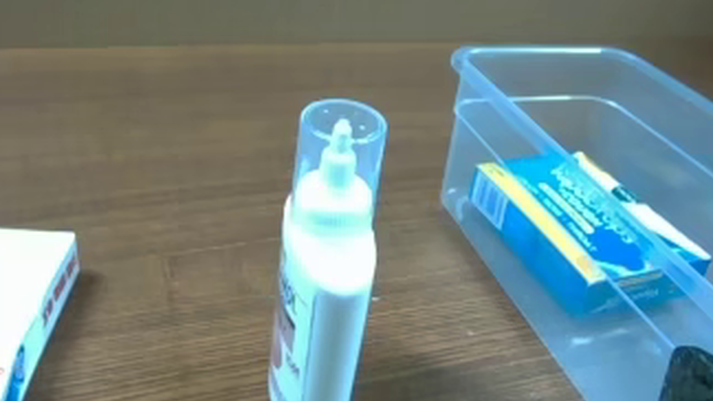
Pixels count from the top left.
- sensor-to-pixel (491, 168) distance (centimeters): 38.7
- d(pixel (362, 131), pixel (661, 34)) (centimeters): 68.7
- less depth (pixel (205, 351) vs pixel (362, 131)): pixel (362, 131)
